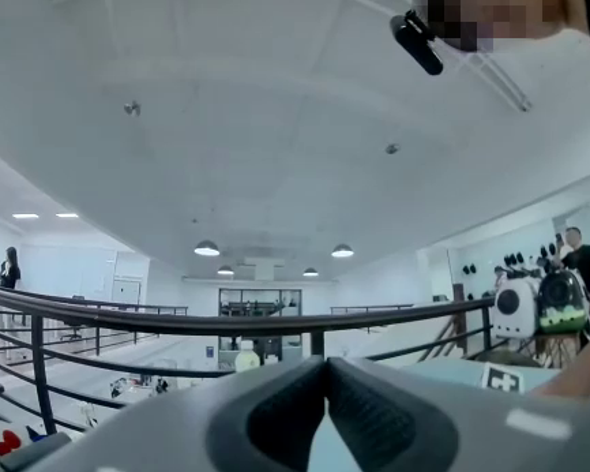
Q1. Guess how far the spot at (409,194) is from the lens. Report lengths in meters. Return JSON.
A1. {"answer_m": 4.09}

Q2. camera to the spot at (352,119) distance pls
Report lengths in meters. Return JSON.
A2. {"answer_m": 2.87}

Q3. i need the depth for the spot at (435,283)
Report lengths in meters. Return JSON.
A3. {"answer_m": 4.64}

